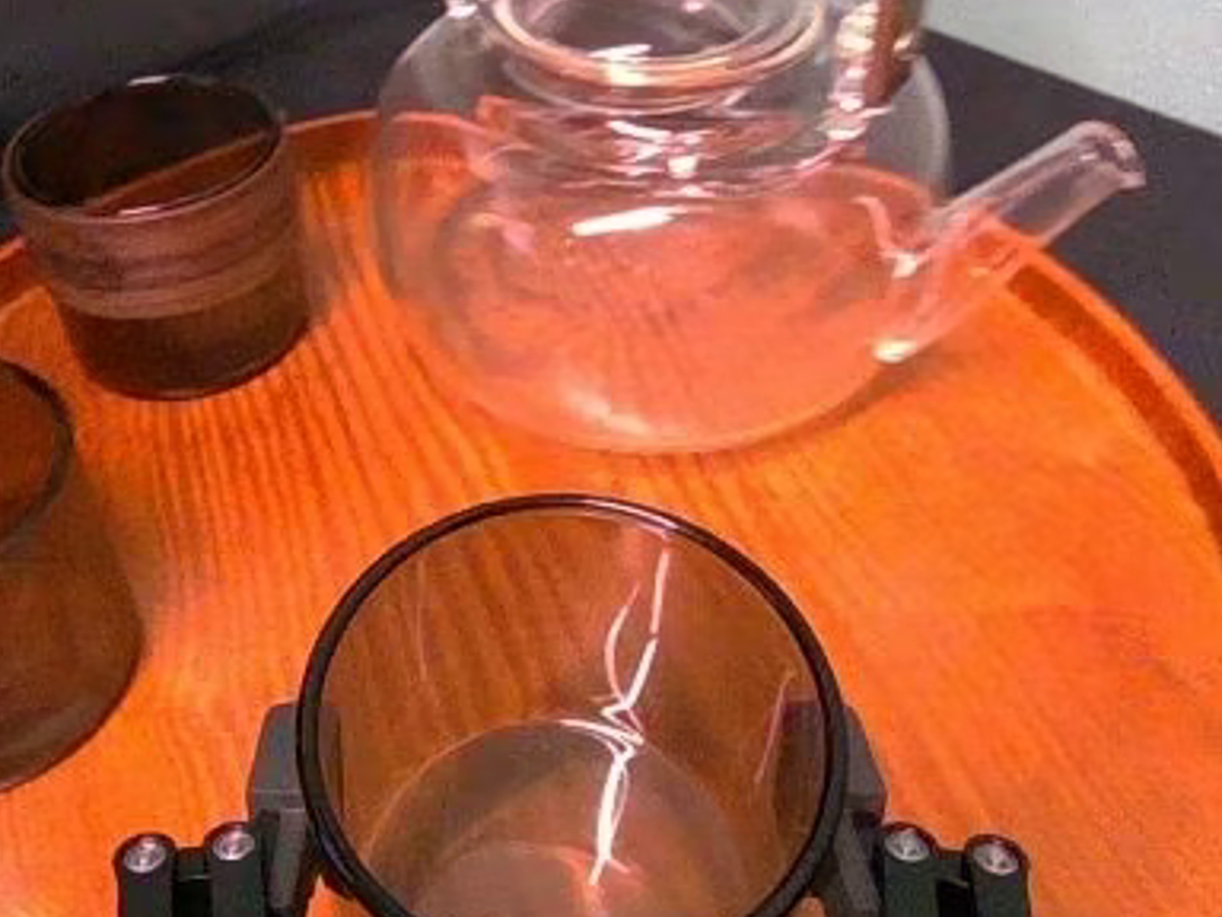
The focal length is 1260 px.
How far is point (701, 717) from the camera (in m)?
0.19
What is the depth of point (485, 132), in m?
0.28
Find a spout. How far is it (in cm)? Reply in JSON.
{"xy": [1023, 208], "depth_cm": 25.7}
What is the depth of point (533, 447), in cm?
30.8
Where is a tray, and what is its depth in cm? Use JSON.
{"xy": [1029, 555], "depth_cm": 27.3}
